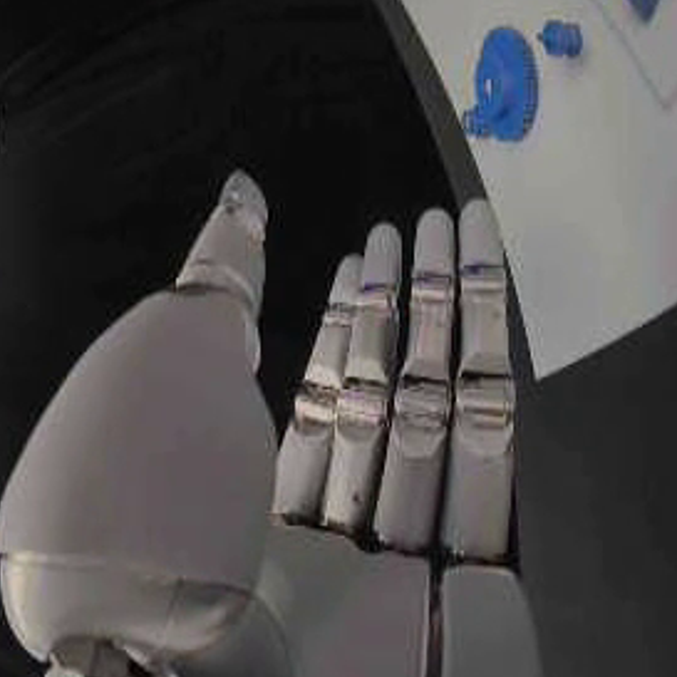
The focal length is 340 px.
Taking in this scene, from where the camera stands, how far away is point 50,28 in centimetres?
83.6

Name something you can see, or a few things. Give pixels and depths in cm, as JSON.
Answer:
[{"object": "round blue gear-like disc", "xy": [502, 85], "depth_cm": 18.1}]

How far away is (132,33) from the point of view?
0.97m

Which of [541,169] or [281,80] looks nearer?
[541,169]

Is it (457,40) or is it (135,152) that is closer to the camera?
(457,40)

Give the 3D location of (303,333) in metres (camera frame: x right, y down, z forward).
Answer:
(-0.067, -0.008, 0.657)

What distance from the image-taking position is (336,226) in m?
0.70

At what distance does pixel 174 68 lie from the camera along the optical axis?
34.63 inches

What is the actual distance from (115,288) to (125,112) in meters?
0.54

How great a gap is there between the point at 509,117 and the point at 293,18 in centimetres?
99.1

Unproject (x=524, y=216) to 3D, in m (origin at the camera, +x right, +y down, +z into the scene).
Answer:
(0.132, -0.065, 0.218)

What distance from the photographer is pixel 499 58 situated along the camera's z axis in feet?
0.57

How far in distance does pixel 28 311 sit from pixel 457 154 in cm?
110.9

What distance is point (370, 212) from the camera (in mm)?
700

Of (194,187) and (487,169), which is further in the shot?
(194,187)

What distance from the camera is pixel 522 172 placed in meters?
0.21

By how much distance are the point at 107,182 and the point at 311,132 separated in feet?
2.01

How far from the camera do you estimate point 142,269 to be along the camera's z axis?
2.358ft
